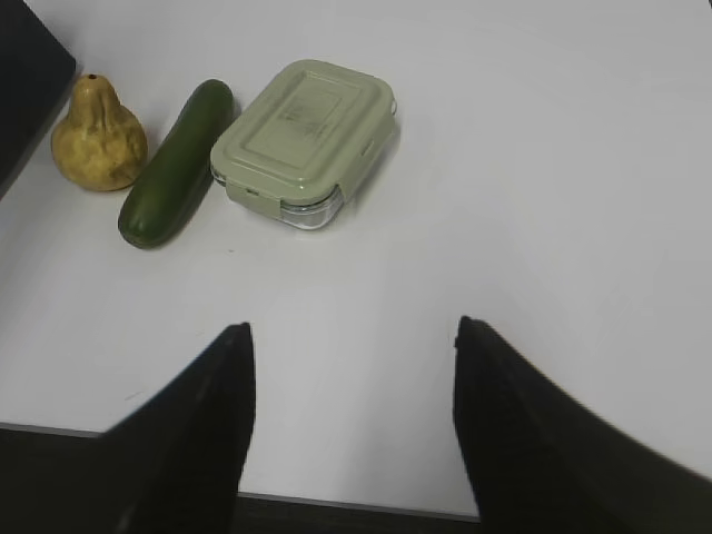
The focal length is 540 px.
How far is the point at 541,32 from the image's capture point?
56.0cm

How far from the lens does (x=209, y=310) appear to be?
0.39 m

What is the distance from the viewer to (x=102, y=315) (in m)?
0.39

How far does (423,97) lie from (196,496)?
0.47 m

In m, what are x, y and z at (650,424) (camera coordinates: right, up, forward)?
(0.177, -0.108, 0.335)

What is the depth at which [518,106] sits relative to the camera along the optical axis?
0.50 metres

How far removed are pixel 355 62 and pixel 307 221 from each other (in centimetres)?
22.4

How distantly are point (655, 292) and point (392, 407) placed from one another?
205 mm

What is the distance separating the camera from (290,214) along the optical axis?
38.5cm

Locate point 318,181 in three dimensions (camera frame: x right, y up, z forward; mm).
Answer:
(-27, 45, 375)

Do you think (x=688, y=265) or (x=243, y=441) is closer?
(x=243, y=441)

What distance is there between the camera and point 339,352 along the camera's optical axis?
36.7cm

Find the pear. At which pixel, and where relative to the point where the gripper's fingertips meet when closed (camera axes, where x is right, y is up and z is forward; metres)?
(99, 138), offset (-0.193, 0.107, 0.291)

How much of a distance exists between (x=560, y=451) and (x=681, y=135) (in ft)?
1.60

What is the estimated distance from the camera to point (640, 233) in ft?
1.36

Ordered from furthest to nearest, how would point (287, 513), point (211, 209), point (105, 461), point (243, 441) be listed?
1. point (211, 209)
2. point (287, 513)
3. point (243, 441)
4. point (105, 461)

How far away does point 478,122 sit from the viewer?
48.8cm
